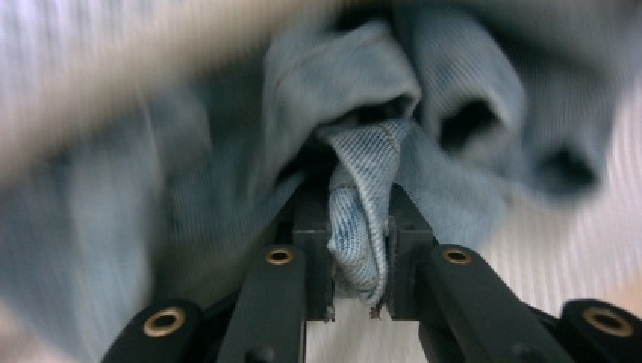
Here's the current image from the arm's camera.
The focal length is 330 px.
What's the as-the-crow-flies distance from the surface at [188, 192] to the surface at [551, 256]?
13 centimetres.
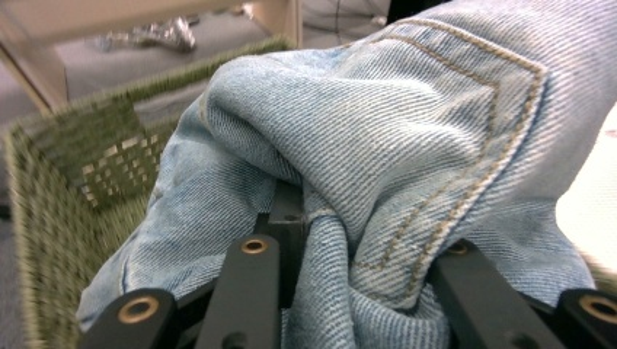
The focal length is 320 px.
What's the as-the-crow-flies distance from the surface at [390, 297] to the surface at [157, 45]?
222 centimetres.
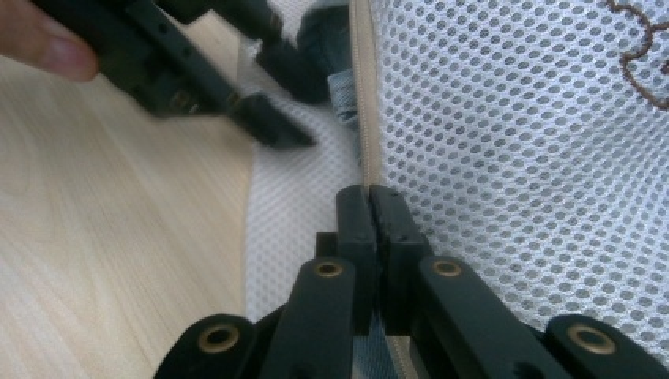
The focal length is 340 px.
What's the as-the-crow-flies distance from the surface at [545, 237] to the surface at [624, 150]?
5 centimetres.
